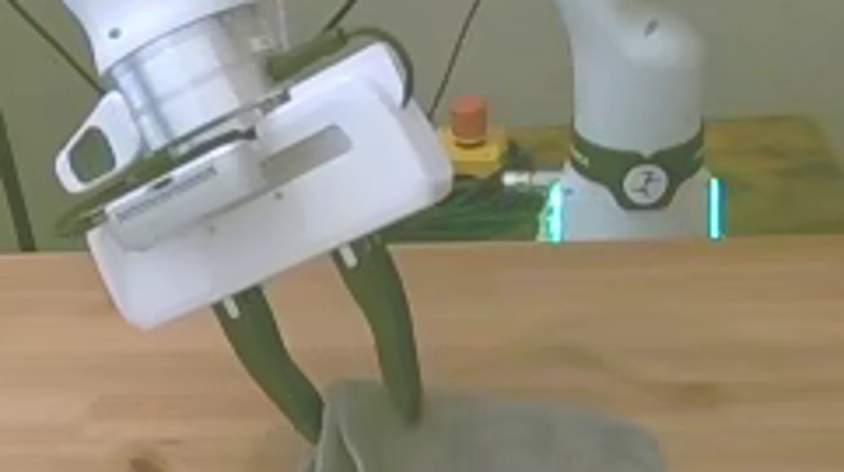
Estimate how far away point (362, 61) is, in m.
0.654
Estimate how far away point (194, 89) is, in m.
0.652
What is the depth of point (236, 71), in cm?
65.8
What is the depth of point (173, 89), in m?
0.653
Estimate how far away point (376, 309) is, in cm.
68.8
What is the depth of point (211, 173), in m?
0.689
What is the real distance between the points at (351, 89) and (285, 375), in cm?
16.4
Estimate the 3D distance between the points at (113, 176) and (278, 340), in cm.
12.0
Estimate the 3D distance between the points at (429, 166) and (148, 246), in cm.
16.2
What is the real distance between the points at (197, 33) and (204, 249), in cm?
11.3
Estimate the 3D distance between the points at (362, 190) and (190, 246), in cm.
10.4
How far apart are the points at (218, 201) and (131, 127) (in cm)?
5.7
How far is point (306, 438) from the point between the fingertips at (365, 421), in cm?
3.3
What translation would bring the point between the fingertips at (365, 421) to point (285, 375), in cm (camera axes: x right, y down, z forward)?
-4.3, -2.4, 0.3
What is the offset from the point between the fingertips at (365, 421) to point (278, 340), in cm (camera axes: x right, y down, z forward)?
-4.7, -4.2, 0.8
